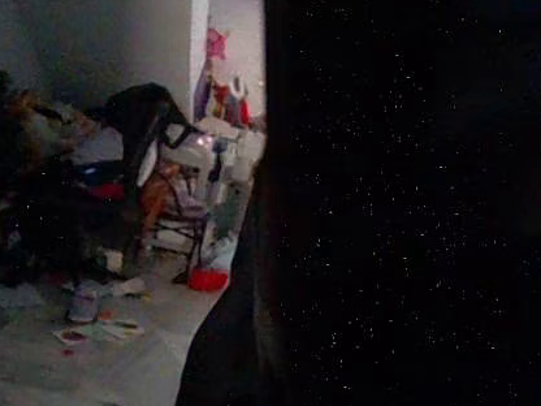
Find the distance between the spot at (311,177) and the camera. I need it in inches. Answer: About 2.6 in.
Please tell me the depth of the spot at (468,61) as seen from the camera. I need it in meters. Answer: About 0.062 m.
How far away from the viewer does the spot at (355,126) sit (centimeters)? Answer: About 6.5 cm.
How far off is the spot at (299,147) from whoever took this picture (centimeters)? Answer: About 6.6 cm.
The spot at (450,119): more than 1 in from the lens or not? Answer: Yes.
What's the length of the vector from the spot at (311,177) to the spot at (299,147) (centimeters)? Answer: About 0.4 cm.
